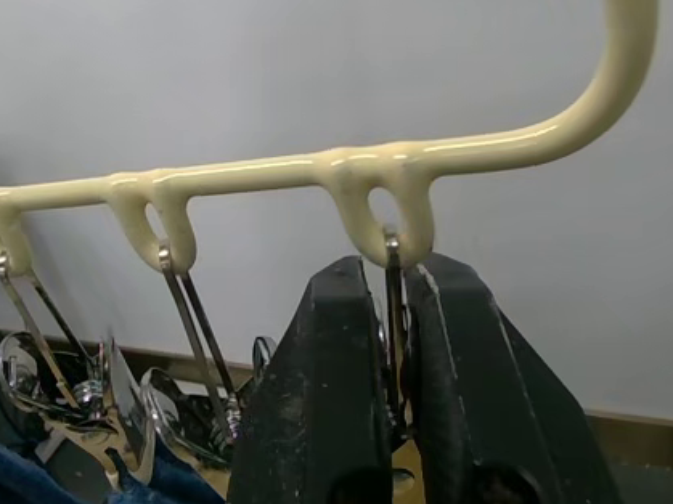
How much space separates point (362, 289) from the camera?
0.083 m

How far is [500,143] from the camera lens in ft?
0.267

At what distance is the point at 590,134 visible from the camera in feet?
0.251

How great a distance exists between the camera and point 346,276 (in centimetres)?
8.6

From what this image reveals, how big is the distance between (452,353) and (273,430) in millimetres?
22

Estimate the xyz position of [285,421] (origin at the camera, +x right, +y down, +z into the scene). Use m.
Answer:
(-0.005, 0.018, 0.067)

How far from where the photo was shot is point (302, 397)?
2.70 inches

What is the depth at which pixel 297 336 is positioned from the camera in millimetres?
77

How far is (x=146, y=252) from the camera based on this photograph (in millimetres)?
109

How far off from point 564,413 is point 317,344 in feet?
0.091

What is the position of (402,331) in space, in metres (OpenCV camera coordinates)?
(0.009, 0.011, 0.087)

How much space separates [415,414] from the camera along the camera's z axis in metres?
0.082

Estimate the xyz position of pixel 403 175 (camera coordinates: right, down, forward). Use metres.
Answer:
(0.009, -0.011, 0.087)

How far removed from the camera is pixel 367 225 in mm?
92
